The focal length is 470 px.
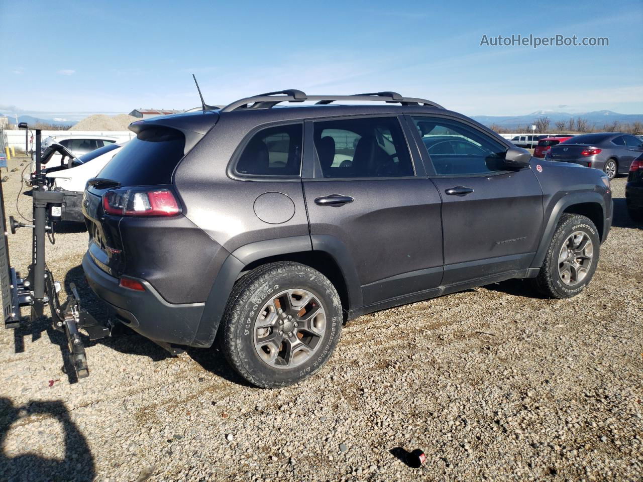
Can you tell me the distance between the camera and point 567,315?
4.34 metres

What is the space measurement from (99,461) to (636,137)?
18327mm

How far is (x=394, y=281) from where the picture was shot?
357 cm

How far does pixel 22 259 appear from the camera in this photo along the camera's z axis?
650 cm

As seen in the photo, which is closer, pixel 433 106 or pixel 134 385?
pixel 134 385

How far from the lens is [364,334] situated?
4.04m

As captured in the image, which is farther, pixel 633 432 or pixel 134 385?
pixel 134 385

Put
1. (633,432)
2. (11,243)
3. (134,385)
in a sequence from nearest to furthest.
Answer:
1. (633,432)
2. (134,385)
3. (11,243)

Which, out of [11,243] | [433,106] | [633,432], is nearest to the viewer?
[633,432]

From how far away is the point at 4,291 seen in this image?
131 inches

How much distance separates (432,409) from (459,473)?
542mm

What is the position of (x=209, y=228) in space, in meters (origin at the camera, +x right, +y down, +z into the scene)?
(-0.67, -0.07, 2.79)

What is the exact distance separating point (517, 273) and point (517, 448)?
211 centimetres

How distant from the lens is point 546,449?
2531 mm

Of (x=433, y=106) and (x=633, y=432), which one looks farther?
(x=433, y=106)

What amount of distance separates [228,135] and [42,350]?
2338mm

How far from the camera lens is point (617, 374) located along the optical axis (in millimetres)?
3271

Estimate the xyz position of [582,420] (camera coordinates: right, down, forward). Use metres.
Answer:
(1.54, 1.06, 2.77)

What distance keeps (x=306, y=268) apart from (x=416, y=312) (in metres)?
1.73

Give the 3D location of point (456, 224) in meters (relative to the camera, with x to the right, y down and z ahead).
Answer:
(1.09, -0.13, 3.78)

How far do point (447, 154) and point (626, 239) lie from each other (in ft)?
16.4

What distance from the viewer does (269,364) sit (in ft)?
10.1

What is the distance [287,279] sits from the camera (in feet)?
9.95
